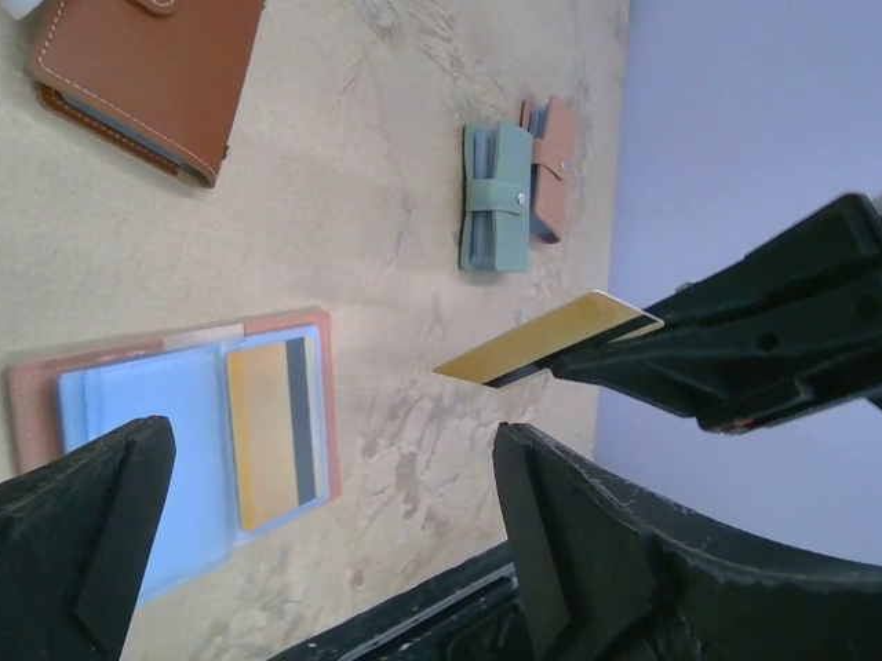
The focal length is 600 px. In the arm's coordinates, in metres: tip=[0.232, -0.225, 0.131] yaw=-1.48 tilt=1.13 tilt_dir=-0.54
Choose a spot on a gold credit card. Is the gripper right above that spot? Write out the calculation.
Gold credit card: at (596, 313)
Going straight down, the gripper lands at: (108, 394)
Offset right in the image ≈ 0.130 m
Offset up in the image ≈ 0.031 m
Image right, in the arm's axes = (cos(yaw), sin(yaw)) = (cos(-1.48), sin(-1.48)) = (0.091, -0.996)
Image up, in the arm's axes = (-sin(yaw), cos(yaw)) = (0.996, 0.091)
Move = offset right × image right + offset up × image up = 0.130 × (0.091, -0.996) + 0.031 × (0.996, 0.091) = (0.043, -0.127) m
New position = tip + move = (0.232, -0.225) + (0.043, -0.127) = (0.275, -0.352) m
Length of the move = √(0.043² + (-0.127)²) = 0.134 m
Lined up (within 0.02 m)? 0.134 ≥ 0.02, so no
